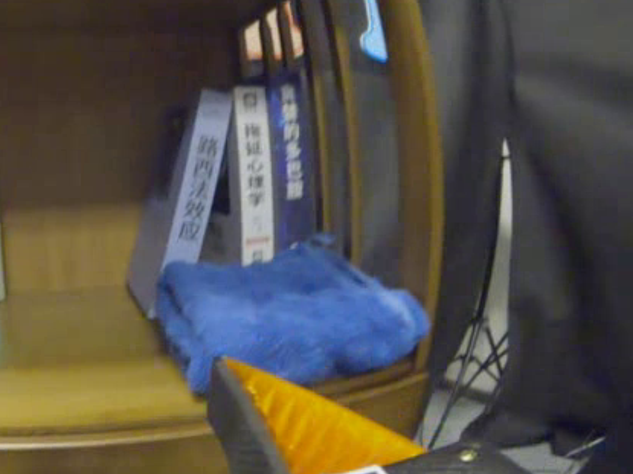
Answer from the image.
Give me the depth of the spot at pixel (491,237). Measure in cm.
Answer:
106.4 centimetres
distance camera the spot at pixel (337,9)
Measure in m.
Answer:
0.408 metres
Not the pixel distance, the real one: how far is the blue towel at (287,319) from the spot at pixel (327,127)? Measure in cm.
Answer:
22.2 centimetres
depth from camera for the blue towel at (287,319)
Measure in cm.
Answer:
31.7 centimetres
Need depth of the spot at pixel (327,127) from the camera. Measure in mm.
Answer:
455 millimetres
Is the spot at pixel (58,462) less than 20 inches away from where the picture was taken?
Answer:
yes
